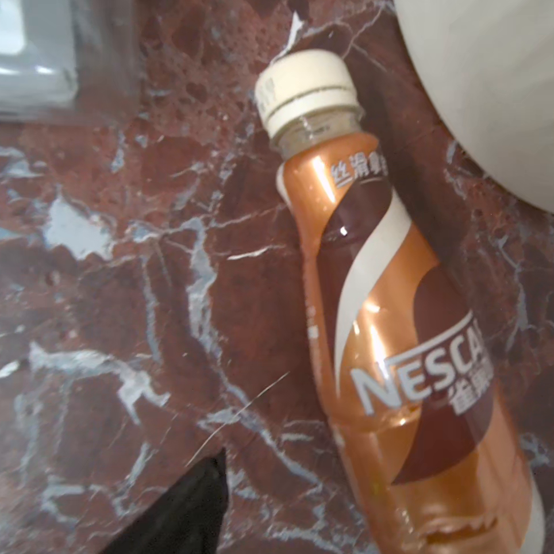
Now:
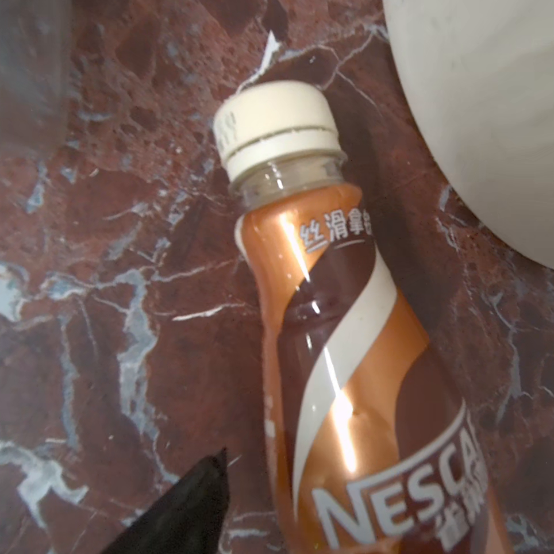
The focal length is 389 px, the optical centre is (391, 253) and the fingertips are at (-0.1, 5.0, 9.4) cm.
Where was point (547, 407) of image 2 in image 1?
[553, 339]
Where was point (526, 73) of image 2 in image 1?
[510, 28]
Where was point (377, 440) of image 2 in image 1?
[400, 331]
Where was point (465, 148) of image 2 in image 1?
[465, 101]
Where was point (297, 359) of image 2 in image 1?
[333, 271]
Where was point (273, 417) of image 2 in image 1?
[316, 322]
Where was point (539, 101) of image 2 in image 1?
[522, 51]
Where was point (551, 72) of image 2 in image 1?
[529, 25]
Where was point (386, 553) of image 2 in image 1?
[410, 414]
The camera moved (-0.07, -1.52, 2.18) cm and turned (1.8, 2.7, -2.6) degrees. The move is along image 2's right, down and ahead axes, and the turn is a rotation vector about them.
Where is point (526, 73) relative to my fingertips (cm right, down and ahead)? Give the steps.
In image 1: (510, 28)
Lens distortion: small
Corrected for the turn = (510, 28) rotated by (-1.8, -2.7, 2.6) degrees = (498, 52)
Shift in x = 498 - 526 = -28 px
Pixels from centre = 498 - 391 = 107 px
Depth = (focal length · move right - pixels from centre · move ahead) / shift = (389 · (-0.07) - 107 · 2.18) / (-28) = (-27.23 - 233.26) / (-28) = -260.49 / (-28) = 9.3 cm
Right of the camera ≈ 3.2 cm
Down from the camera ≈ -4.0 cm
Offset = (right, down, depth) - fingertips = (3.2, -4.0, 9.3) - (-0.1, 5.0, 9.4) = (3.3, -9.0, -0.1) cm
Would the fingertips close on that exact spot? no
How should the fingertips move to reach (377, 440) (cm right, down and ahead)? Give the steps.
In image 1: (400, 331)
Lens distortion: small
Corrected for the turn = (400, 331) rotated by (-1.8, -2.7, 2.6) degrees = (378, 344)
Shift in y = 344 - 440 = -96 px
Pixels from centre = 344 - 253 = 91 px
Depth = (focal length · move down - pixels from centre · move ahead) / shift = (389 · (-1.52) - 91 · 2.18) / (-96) = (-591.28 - 198.38) / (-96) = -789.66 / (-96) = 8.2 cm
Right of the camera ≈ -0.3 cm
Down from the camera ≈ 3.7 cm
Offset = (right, down, depth) - fingertips = (-0.3, 3.7, 8.2) - (-0.1, 5.0, 9.4) = (-0.2, -1.3, -1.2) cm
Would the fingertips close on that exact spot? maybe
